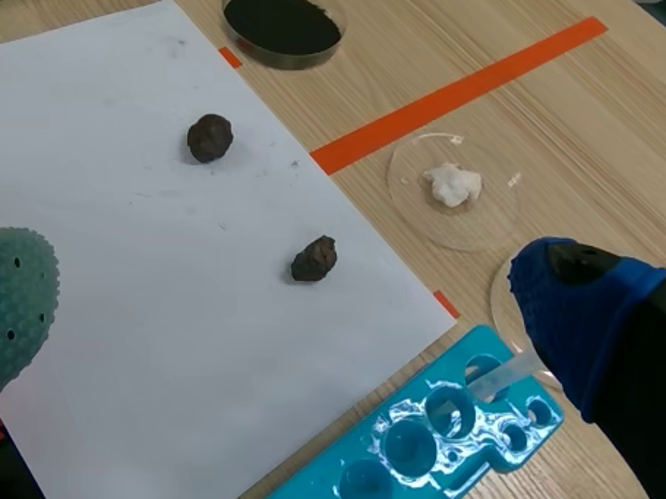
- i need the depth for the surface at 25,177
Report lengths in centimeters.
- about 31.0 centimeters
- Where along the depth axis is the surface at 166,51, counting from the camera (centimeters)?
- about 37.5 centimeters
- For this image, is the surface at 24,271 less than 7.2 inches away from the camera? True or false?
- true
